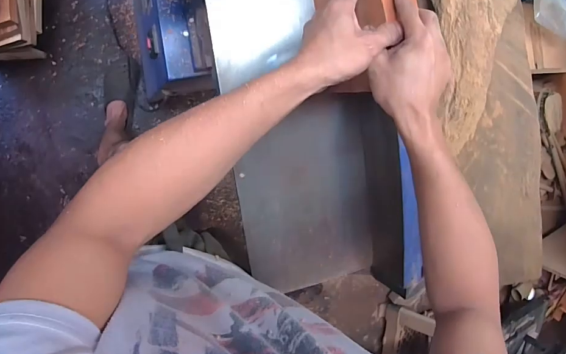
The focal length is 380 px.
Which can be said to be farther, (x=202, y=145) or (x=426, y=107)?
(x=426, y=107)

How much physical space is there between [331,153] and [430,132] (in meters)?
0.235

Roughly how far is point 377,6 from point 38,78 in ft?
3.808

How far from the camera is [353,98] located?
56.9cm

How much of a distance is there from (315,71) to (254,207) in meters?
0.268

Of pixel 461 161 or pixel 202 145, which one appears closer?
pixel 202 145

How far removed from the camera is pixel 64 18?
102.4cm

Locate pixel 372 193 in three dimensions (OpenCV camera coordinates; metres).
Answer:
(0.147, 0.028, 0.603)

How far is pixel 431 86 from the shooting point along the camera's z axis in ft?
1.138

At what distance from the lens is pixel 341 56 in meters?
0.336

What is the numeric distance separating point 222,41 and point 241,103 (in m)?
0.216

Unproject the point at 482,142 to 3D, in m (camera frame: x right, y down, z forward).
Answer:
(0.846, -0.116, 1.422)

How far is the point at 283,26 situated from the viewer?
51.1 centimetres

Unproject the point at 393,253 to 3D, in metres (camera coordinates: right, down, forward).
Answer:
(0.175, 0.124, 0.569)

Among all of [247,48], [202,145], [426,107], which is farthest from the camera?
[247,48]

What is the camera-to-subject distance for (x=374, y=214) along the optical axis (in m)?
0.620

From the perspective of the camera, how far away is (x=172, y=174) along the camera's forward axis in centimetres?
29.5

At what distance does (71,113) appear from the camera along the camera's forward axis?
1093mm

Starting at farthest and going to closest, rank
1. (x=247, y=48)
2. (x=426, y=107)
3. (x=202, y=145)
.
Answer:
(x=247, y=48) → (x=426, y=107) → (x=202, y=145)

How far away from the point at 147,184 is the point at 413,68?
26.5 cm

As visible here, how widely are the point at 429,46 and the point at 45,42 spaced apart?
4.065 feet

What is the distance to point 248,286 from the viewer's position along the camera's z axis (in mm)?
380
